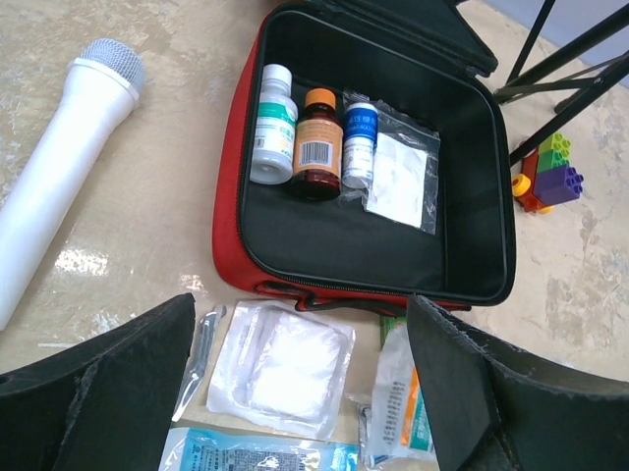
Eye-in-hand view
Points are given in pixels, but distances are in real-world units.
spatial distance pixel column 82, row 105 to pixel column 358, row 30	22.6 centimeters
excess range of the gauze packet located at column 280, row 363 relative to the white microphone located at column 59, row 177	4.2 centimeters
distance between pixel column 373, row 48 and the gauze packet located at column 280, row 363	27.9 centimeters
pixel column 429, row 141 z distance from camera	43.0 centimeters
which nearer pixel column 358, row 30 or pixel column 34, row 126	Pixel column 34, row 126
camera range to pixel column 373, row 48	33.7 centimeters
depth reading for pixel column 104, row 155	29.5 centimeters
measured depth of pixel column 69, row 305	26.4 centimeters
